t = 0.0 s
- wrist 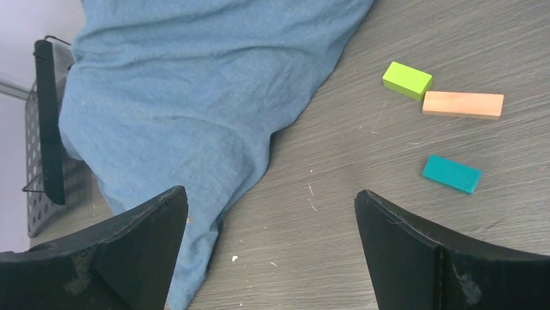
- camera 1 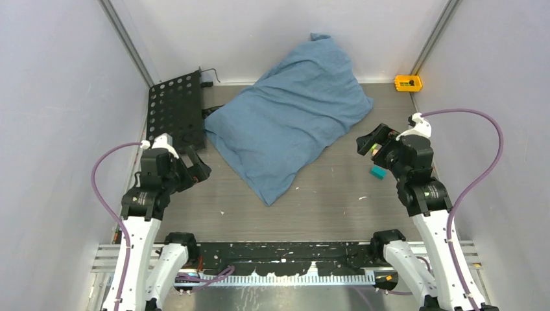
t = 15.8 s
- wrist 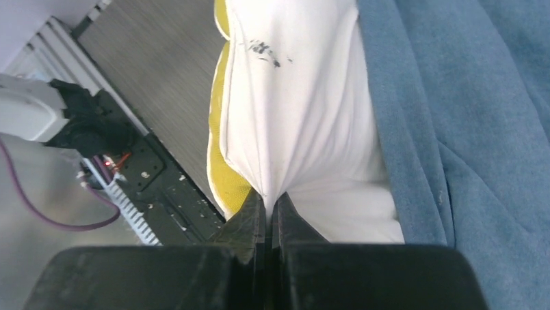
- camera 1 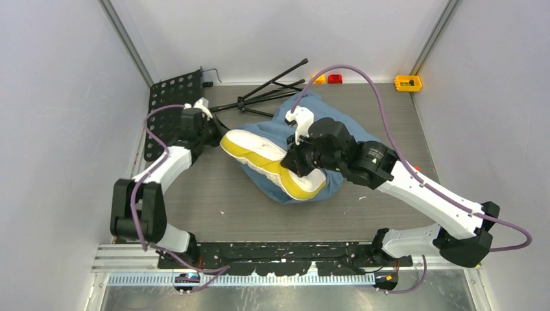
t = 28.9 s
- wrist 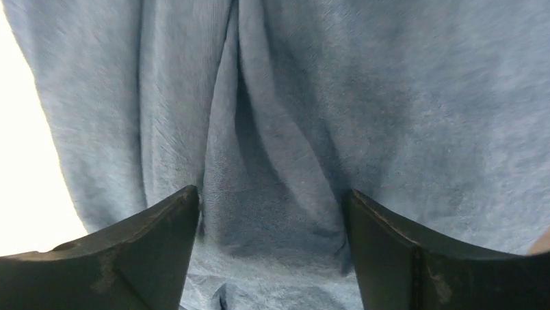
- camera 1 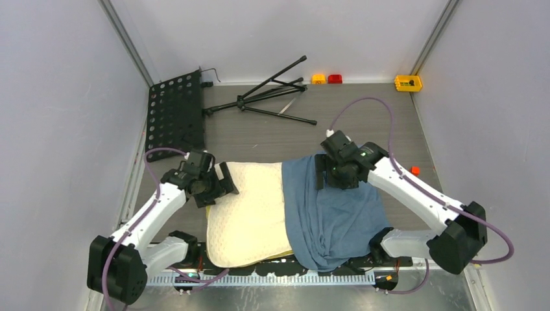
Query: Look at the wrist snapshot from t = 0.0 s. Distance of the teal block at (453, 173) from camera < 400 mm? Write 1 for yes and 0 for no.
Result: 1
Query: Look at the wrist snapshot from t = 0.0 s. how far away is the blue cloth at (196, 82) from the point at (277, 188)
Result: 184 mm
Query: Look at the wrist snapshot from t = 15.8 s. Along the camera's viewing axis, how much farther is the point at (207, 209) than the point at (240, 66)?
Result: 333 mm
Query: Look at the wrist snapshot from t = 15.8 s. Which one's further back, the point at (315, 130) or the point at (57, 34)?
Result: the point at (57, 34)
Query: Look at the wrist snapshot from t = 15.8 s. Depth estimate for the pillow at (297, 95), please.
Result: 142 mm
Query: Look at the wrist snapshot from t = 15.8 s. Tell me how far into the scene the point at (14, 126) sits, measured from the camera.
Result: 331 mm
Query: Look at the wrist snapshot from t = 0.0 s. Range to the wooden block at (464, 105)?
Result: 321 mm
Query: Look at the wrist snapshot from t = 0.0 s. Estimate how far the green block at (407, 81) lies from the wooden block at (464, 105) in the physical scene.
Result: 65 mm
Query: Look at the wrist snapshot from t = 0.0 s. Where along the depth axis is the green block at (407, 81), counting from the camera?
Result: 346 mm
